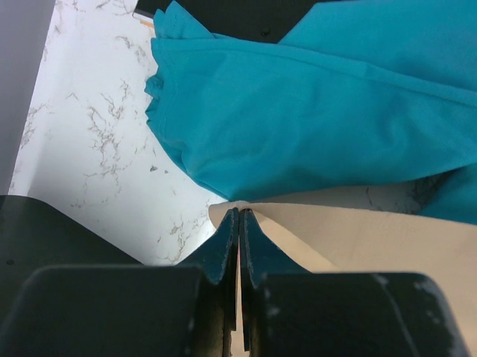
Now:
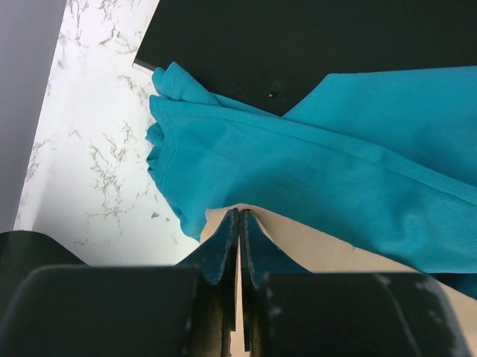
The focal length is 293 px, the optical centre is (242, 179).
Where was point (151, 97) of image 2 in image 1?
[152, 40]
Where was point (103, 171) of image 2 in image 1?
[101, 130]
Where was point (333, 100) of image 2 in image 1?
[320, 26]
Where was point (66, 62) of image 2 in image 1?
[63, 27]
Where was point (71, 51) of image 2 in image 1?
[68, 16]
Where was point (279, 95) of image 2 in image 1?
[271, 33]
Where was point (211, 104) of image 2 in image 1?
[210, 37]
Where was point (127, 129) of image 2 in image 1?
[125, 87]
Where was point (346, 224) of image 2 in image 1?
[338, 139]
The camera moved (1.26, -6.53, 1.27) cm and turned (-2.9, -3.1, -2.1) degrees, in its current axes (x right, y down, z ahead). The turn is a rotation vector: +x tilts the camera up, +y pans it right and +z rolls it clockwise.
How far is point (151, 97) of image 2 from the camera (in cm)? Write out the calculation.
Match in image 1: (152, 40)
Lens distortion: small
With the camera's turn undone = (152, 40) rotated by (2.9, 3.1, 2.1) degrees = (172, 21)
Parallax in y = 21 − 97 = -76 px
Pixels from centre = 21 − 179 = -158 px
Depth = (focal length × move down − pixels from centre × move ahead) ÷ parallax = (293 × (-6.53) − (-158) × 1.27) ÷ (-76) = (-1913.29 − (-200.66)) ÷ (-76) = -1712.63 ÷ (-76) = 22.5 cm
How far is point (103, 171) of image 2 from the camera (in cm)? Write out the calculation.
Match in image 1: (101, 130)
Lens distortion: small
With the camera's turn undone = (101, 130) rotated by (2.9, 3.1, 2.1) degrees = (121, 111)
Parallax in y = 111 − 171 = -60 px
Pixels from centre = 111 − 179 = -68 px
Depth = (focal length × move down − pixels from centre × move ahead) ÷ parallax = (293 × (-6.53) − (-68) × 1.27) ÷ (-60) = (-1913.29 − (-86.36)) ÷ (-60) = -1826.93 ÷ (-60) = 30.4 cm
